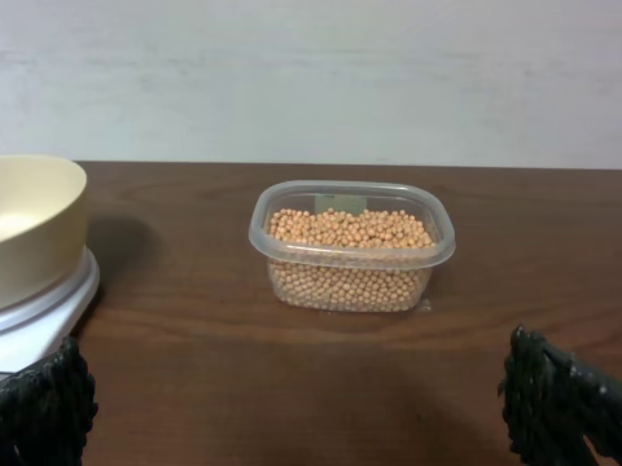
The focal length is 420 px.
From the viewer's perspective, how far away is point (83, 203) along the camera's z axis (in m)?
0.309

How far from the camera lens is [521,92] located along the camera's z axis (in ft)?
1.928

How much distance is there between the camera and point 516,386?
8.8 cm

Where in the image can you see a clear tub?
(353, 264)

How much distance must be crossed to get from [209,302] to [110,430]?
12.6cm

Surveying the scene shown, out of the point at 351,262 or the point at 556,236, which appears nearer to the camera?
the point at 351,262

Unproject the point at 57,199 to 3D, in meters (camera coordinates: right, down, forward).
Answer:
(-0.222, -0.029, 0.355)

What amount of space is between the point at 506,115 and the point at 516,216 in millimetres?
192

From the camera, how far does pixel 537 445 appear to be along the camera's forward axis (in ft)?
0.265

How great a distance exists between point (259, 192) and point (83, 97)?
0.286 metres

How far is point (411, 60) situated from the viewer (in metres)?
0.561

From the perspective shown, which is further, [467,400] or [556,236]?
[556,236]

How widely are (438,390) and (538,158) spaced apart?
0.482 metres

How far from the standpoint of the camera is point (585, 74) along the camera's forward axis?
0.579 metres

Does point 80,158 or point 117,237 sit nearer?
point 117,237

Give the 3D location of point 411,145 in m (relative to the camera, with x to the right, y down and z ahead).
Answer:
(0.145, -0.127, 0.620)

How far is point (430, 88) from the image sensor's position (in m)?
0.580

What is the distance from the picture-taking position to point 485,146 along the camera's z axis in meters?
0.624
